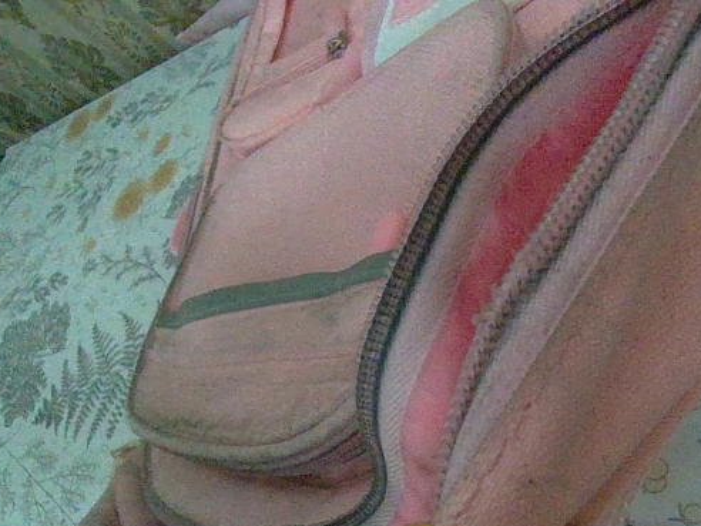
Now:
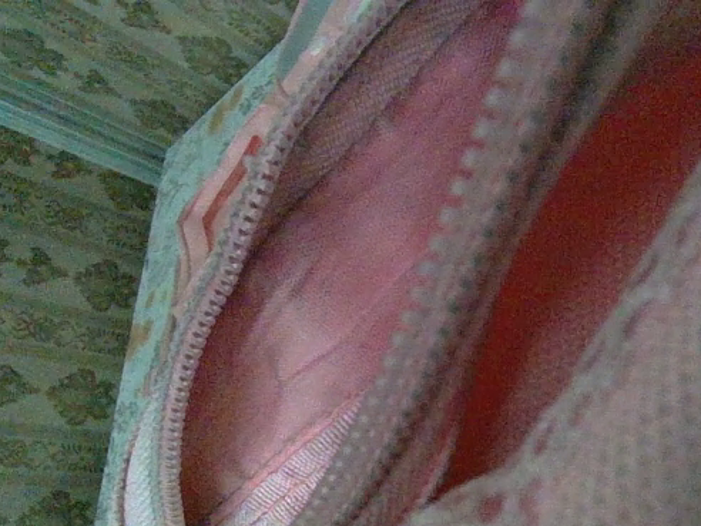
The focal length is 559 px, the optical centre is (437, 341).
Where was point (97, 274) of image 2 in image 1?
out of view
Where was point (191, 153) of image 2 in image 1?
[41, 156]
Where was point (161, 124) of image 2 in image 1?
[5, 119]
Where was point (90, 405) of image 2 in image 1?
out of view
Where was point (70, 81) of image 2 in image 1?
out of view
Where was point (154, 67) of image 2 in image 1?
[6, 58]
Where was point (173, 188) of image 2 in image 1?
[12, 190]
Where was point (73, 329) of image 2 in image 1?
out of view
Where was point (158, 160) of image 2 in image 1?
out of view
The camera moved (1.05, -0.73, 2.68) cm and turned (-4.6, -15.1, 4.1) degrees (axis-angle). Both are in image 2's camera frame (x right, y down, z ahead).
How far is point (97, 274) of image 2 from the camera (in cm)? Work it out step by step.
In image 1: out of view, so can't triangulate
Depth by eye ≈ 68.7 cm
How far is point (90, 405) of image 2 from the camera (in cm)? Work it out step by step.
In image 1: out of view, so can't triangulate
Depth by eye ≈ 65.7 cm
